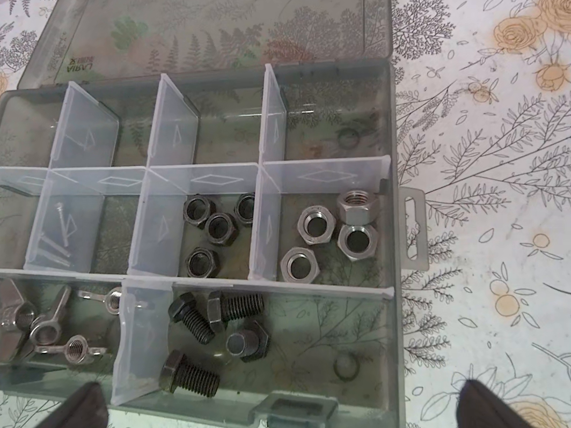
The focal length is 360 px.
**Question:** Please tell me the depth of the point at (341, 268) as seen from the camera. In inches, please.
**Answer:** Somewhere near 9 in.

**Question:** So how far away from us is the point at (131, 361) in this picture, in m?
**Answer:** About 0.20 m from the camera.

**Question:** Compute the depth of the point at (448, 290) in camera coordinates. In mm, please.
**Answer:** Roughly 224 mm.

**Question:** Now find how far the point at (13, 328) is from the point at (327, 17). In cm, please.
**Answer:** Looks like 33 cm.

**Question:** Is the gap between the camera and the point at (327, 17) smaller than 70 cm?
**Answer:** yes

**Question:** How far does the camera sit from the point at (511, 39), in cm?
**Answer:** I'd say 26 cm.

